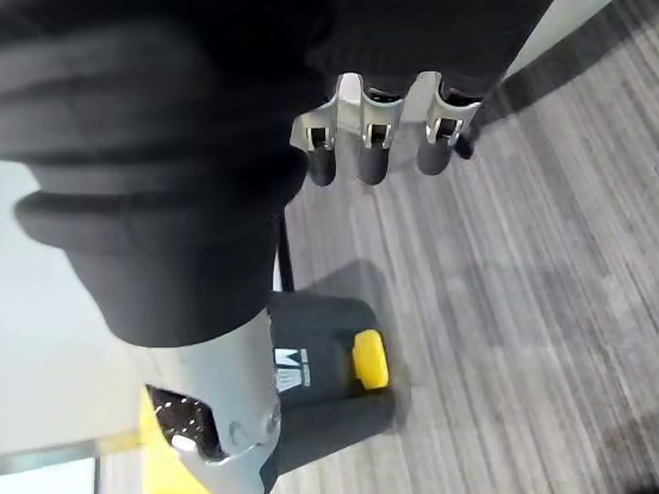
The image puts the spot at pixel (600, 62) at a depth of 58 cm.
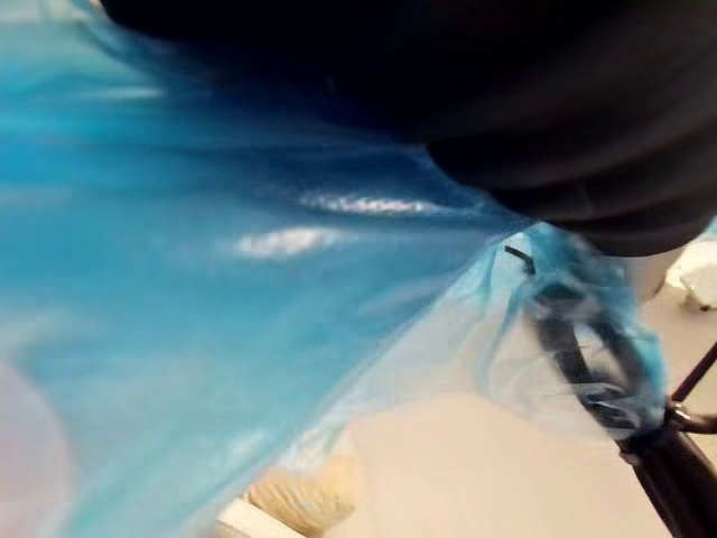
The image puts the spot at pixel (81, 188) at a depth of 13 cm.
